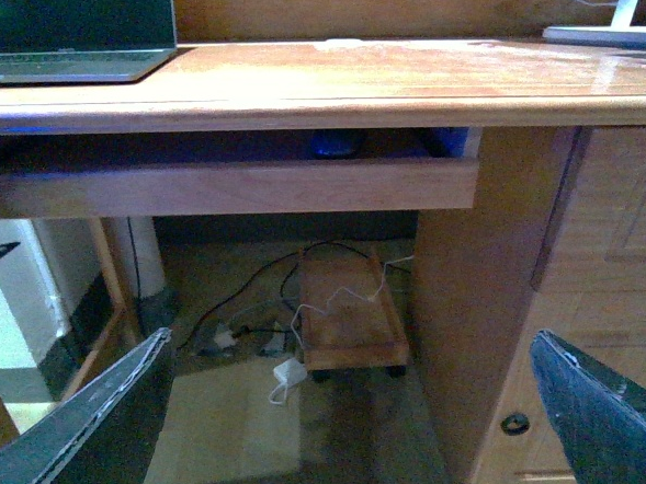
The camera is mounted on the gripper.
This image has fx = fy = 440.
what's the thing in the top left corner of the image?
It's an open laptop.
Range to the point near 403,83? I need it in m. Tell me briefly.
Somewhere near 0.43 meters.
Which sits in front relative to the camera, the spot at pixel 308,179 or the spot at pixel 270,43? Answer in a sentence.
The spot at pixel 308,179 is in front.
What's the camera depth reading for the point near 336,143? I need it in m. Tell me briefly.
About 0.41 meters from the camera.
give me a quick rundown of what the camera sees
A wooden desk with an open laptop on top and an open drawer holding a dark blue object. Underneath, cables, small white adapter-like items and a low wooden platform sit on the floor. Wooden cabinetry is on the right, and the gripper's fingers show at the bottom corners.
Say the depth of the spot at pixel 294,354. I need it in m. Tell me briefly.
Around 1.19 meters.
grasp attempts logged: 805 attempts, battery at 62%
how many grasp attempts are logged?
805 attempts
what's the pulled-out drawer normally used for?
Storing small items
